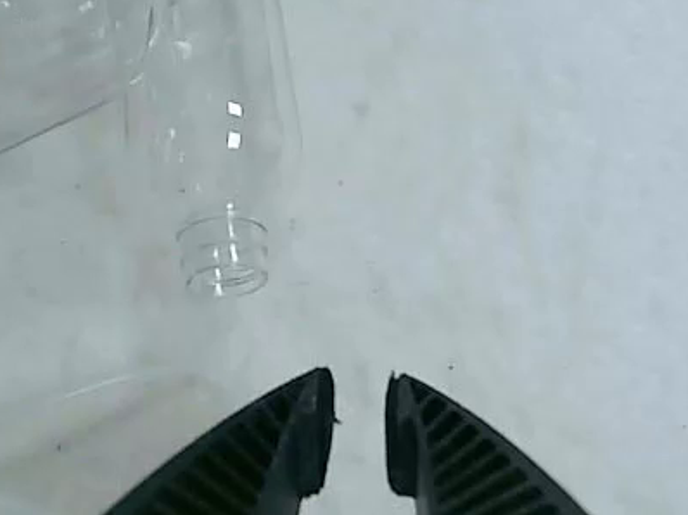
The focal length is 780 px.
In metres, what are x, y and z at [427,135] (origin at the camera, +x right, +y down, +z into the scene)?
(0.024, -0.035, 0.222)

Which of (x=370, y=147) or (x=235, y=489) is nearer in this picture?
(x=235, y=489)

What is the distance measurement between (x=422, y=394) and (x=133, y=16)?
15.1cm

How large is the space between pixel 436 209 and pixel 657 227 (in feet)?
0.208

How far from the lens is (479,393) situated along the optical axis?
190mm

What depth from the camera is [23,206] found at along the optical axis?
0.200 metres

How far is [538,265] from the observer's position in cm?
20.7

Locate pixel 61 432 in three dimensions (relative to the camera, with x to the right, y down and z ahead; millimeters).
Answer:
(-63, 39, 176)

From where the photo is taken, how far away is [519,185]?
0.716 ft

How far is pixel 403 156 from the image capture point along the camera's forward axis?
21.9cm

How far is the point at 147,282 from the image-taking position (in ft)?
0.639

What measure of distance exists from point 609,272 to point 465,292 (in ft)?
0.135

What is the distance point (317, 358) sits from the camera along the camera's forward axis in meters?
0.190

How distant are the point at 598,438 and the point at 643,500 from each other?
17 mm

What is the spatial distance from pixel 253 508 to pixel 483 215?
0.427ft

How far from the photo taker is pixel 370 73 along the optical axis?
0.756 feet

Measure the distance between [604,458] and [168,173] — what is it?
132 mm

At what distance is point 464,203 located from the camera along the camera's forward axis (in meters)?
0.214

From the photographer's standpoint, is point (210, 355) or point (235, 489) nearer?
point (235, 489)

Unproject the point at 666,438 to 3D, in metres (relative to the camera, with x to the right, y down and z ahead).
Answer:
(0.080, 0.045, 0.189)

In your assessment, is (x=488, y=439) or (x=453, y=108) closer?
(x=488, y=439)
